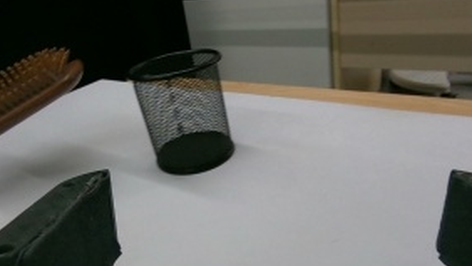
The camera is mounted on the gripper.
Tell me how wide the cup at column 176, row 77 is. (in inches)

3.0 inches

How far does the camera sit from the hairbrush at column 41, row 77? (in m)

0.356 metres

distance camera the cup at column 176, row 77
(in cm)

30.2 centimetres

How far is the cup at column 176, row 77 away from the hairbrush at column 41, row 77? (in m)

0.154 metres

